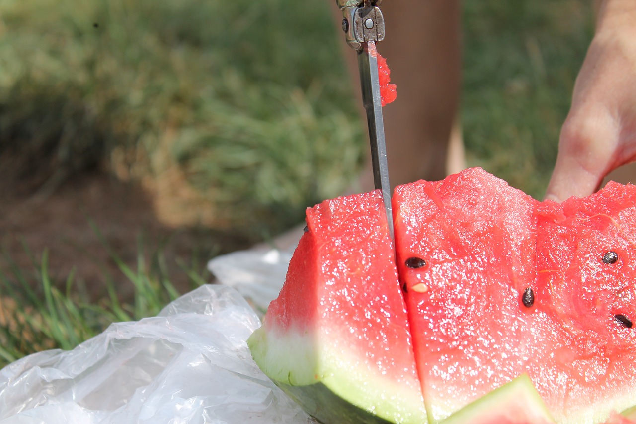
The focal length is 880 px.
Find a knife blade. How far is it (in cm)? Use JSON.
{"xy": [374, 124], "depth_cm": 41.0}
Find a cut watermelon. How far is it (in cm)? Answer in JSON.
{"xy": [343, 320], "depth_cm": 37.5}
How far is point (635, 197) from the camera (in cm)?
42.1
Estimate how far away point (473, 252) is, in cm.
39.2
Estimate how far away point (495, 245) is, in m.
0.395
